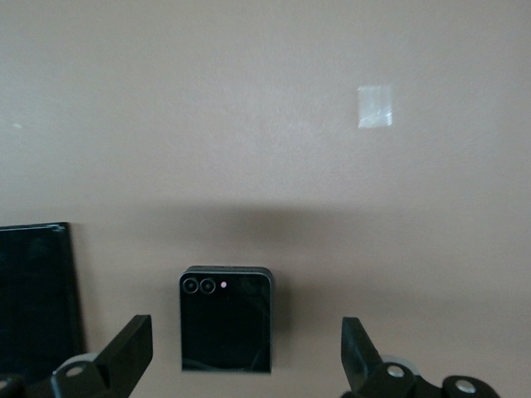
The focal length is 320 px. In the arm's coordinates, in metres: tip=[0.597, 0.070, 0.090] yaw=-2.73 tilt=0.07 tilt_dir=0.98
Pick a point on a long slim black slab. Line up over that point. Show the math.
Long slim black slab: pixel (35, 298)
Spot straight below the gripper: (260, 272)
Error right in the image ≈ -0.187 m
Error up in the image ≈ -0.026 m
Image right, in the arm's axes = (cos(yaw), sin(yaw)) = (cos(-2.73), sin(-2.73)) = (-0.916, -0.400)
Image up, in the arm's axes = (-sin(yaw), cos(yaw)) = (0.400, -0.916)
Move = error right × image right + error up × image up = -0.187 × (-0.916, -0.400) + (-0.026) × (0.400, -0.916) = (0.161, 0.099) m
Goal = tip + move = (0.597, 0.070) + (0.161, 0.099) = (0.758, 0.169) m
Distance to move = √(0.161² + 0.099²) = 0.189 m
Lined up before the move (within 0.02 m)? 0.189 ≥ 0.02, so no
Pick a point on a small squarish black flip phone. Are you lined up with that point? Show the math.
Small squarish black flip phone: pixel (226, 319)
Spot straight below the gripper: (260, 272)
Error right in the image ≈ -0.027 m
Error up in the image ≈ -0.036 m
Image right, in the arm's axes = (cos(yaw), sin(yaw)) = (cos(-2.73), sin(-2.73)) = (-0.916, -0.400)
Image up, in the arm's axes = (-sin(yaw), cos(yaw)) = (0.400, -0.916)
Move = error right × image right + error up × image up = -0.027 × (-0.916, -0.400) + (-0.036) × (0.400, -0.916) = (0.010, 0.044) m
Goal = tip + move = (0.597, 0.070) + (0.010, 0.044) = (0.607, 0.114) m
Distance to move = √(0.010² + 0.044²) = 0.045 m
Lined up (within 0.02 m)? 0.045 ≥ 0.02, so no
